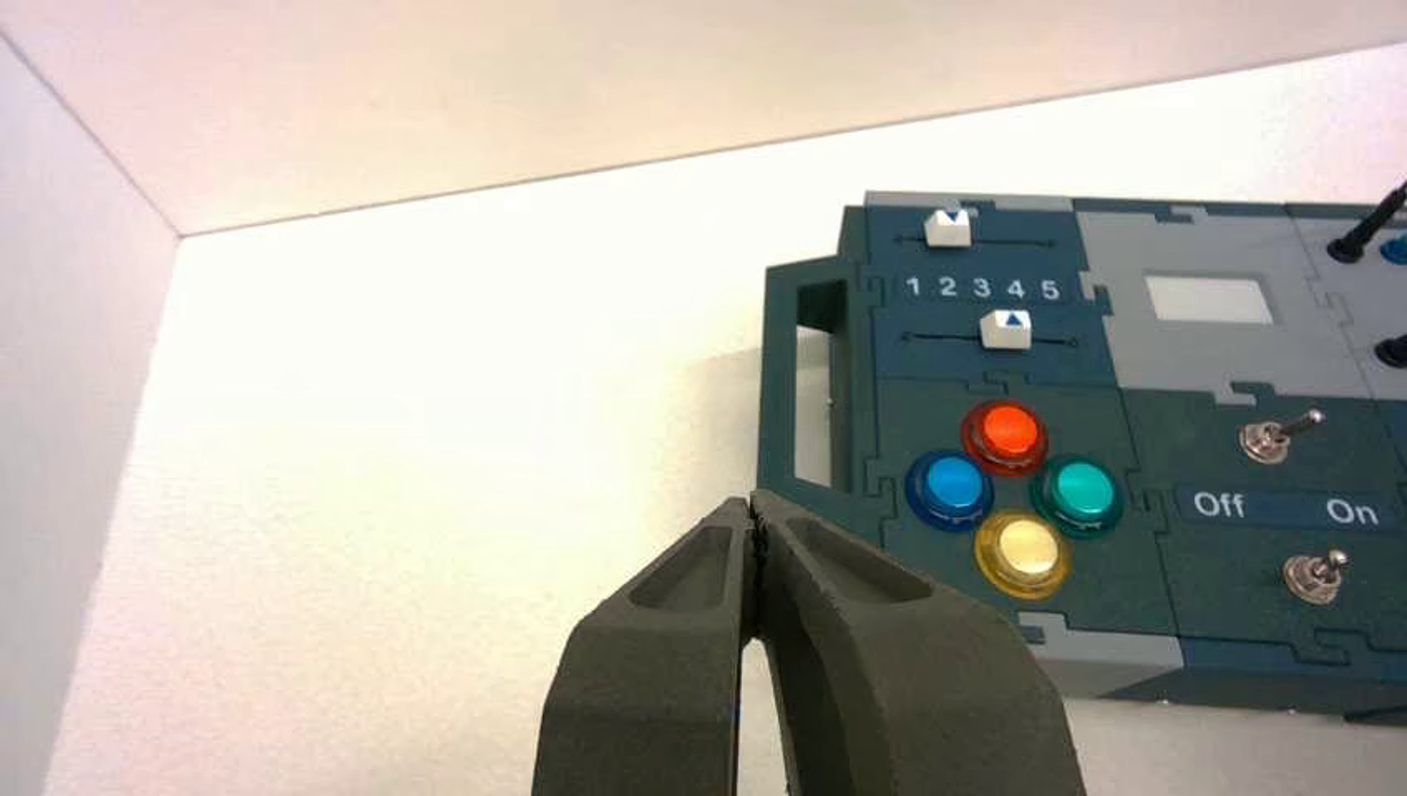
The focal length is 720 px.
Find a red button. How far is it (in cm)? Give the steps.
Location: (1004, 431)
Endpoints: (963, 438), (1046, 438)
Apparent size = 1046 - 963 = 83 px
Physical size ≈ 3.1 cm
Depth = focal length · physical size / apparent size = 720 · 3.1 / 83 = 26.9 cm
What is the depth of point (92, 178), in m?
0.405
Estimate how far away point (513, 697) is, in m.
0.323
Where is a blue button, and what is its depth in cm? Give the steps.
Location: (944, 485)
Endpoints: (906, 490), (991, 490)
Apparent size = 991 - 906 = 85 px
Physical size ≈ 3.1 cm
Depth = focal length · physical size / apparent size = 720 · 3.1 / 85 = 26.3 cm
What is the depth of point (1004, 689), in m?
0.071
